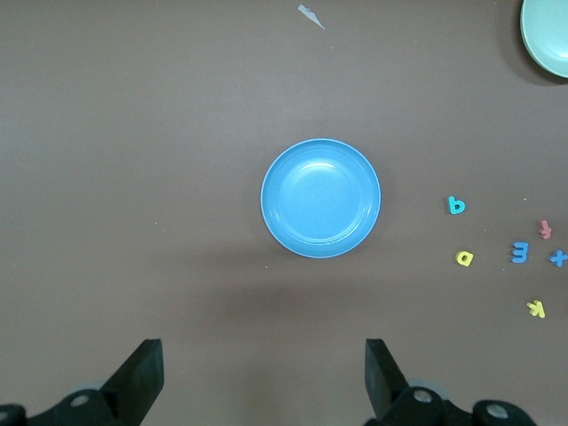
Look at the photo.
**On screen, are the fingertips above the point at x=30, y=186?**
no

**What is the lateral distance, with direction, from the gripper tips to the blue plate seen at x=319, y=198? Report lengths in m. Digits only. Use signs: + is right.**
0.066

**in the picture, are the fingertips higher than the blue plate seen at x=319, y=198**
no

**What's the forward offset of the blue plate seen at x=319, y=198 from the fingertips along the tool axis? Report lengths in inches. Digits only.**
16.7

